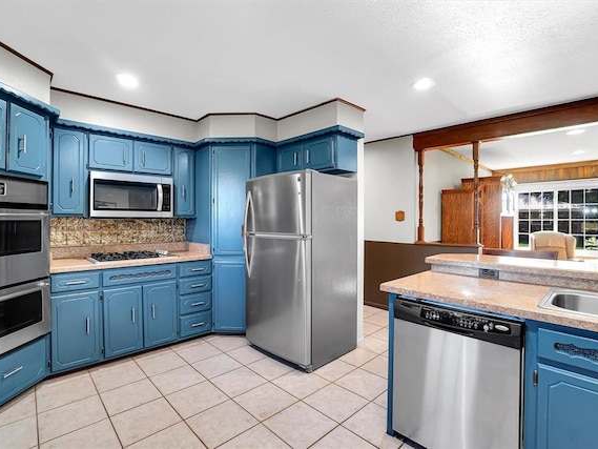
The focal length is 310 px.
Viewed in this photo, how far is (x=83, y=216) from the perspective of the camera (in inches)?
113

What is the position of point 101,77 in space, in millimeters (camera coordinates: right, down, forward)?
(-1630, -1211, 2510)

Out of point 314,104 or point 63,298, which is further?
point 314,104

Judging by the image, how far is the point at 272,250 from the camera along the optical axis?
9.53 ft

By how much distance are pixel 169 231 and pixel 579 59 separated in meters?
4.13

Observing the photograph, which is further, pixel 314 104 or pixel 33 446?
pixel 314 104

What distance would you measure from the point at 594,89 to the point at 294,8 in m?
2.88

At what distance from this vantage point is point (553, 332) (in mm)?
1362

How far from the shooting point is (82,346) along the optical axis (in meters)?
2.60

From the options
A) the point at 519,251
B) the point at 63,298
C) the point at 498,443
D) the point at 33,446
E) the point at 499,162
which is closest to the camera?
the point at 498,443

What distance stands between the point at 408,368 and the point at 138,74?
2.88 metres

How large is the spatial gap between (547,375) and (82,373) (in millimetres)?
3227

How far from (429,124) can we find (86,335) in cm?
424

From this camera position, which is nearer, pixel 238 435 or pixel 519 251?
pixel 238 435

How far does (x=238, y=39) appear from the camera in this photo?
2.01 m

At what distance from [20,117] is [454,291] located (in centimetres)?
313

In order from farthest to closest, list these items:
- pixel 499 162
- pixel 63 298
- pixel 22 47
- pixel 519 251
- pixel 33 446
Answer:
pixel 499 162 → pixel 519 251 → pixel 63 298 → pixel 22 47 → pixel 33 446

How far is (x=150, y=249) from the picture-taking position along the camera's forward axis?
362 centimetres

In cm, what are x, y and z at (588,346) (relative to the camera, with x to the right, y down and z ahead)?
(116, 49, 128)

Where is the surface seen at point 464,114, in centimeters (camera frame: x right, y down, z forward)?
(182, -122, 349)

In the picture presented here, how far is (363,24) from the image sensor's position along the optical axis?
1.88 meters

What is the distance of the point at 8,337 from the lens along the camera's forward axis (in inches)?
81.8

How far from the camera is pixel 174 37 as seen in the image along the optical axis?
1.99 metres
